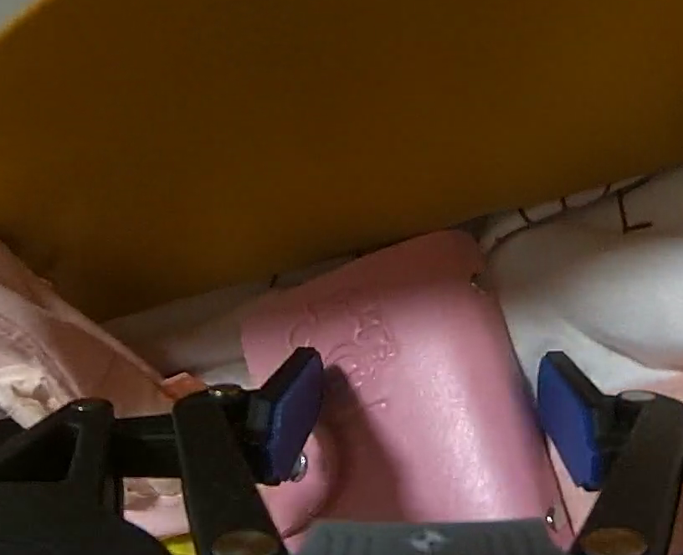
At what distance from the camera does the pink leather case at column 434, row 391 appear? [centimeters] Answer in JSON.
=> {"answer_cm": 15.4}
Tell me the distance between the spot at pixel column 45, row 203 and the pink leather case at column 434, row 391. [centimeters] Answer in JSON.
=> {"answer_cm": 11.0}
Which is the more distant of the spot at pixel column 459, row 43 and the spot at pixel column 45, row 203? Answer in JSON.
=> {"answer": "spot at pixel column 45, row 203"}
